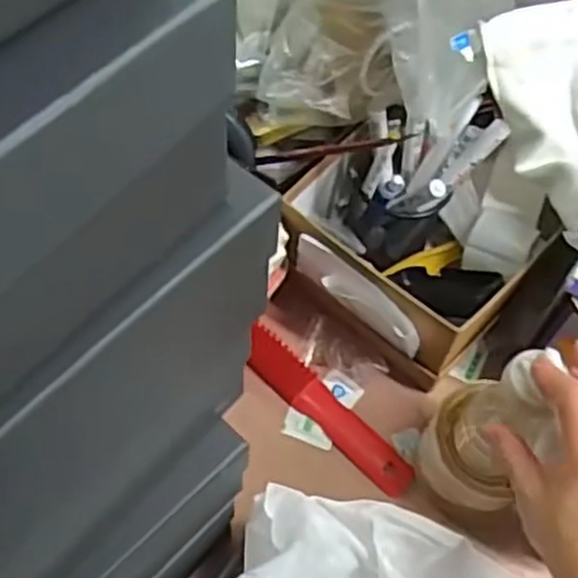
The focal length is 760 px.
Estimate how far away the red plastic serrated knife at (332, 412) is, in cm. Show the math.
Edge pixels: (251, 338), (408, 489)
Real span across the line of sight ≈ 18.7 cm
Span in the image = √((408 - 251)² + (489 - 338)²) = 218 px
Distance = focal length · real span / span in the image = 760 · 18.7 / 218 = 65.2 cm
